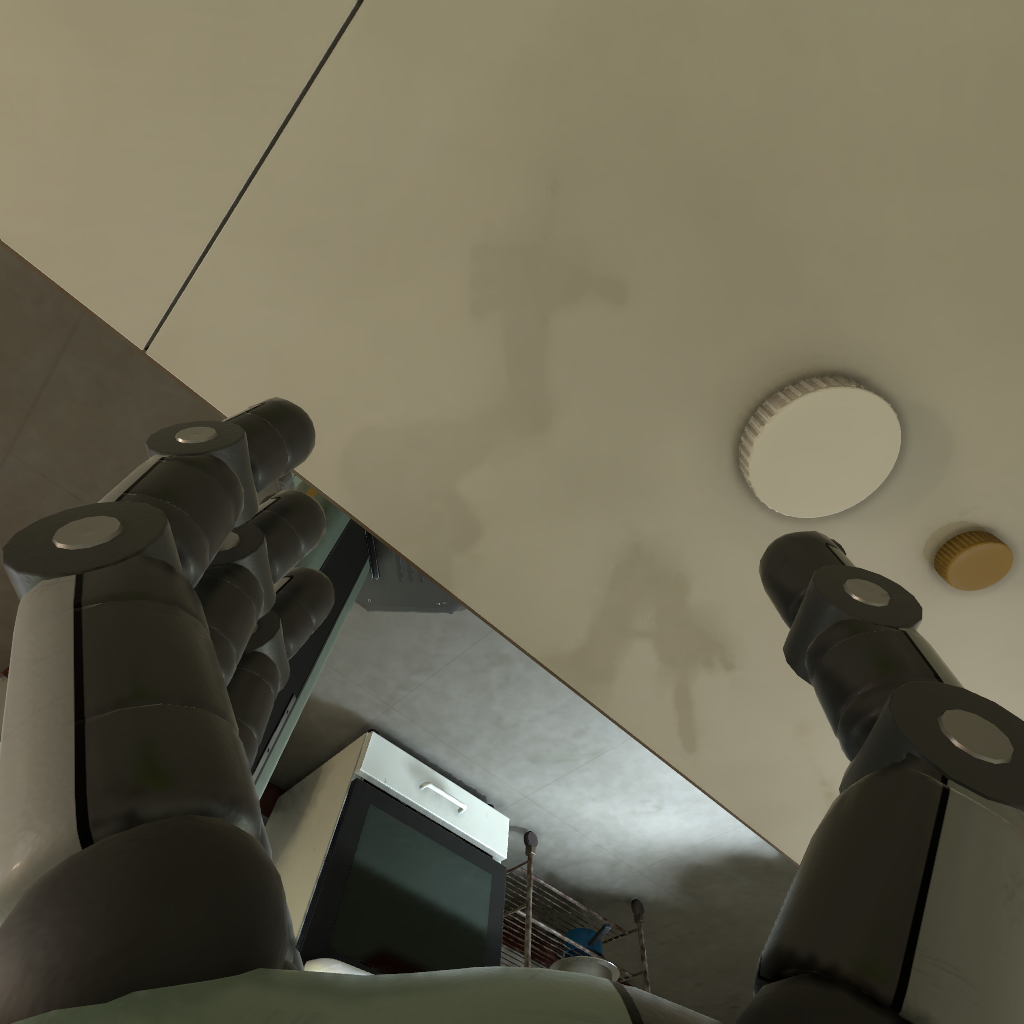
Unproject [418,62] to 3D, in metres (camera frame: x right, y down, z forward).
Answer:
(-0.043, -0.207, 0.254)

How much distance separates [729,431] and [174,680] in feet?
1.085

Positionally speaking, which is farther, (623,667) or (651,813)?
(651,813)

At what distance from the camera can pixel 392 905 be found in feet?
4.628

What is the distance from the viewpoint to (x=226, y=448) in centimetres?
9.7

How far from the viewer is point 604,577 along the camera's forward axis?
15.40 inches

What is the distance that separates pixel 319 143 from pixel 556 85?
11.8 centimetres

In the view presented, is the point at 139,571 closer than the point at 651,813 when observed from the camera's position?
Yes

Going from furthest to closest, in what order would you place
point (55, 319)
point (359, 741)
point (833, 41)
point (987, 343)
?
point (359, 741)
point (55, 319)
point (987, 343)
point (833, 41)

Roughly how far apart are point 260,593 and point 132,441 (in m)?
1.489

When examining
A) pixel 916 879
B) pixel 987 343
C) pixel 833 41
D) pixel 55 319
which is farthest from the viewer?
pixel 55 319

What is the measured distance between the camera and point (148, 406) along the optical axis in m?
1.268

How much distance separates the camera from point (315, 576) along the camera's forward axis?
14.3 cm

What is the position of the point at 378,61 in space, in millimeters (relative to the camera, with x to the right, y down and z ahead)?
(-62, -208, 255)

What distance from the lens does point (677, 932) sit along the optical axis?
230.6cm

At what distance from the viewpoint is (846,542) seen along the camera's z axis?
1.200 feet

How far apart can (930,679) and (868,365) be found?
0.917 feet

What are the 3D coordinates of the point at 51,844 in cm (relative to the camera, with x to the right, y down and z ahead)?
(-3.2, 2.3, 3.9)

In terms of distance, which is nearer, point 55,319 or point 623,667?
point 623,667

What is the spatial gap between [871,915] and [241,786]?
0.064 meters

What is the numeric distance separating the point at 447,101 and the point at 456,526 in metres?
0.235

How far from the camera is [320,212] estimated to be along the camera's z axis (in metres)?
0.287

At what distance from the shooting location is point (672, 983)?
2.537 m
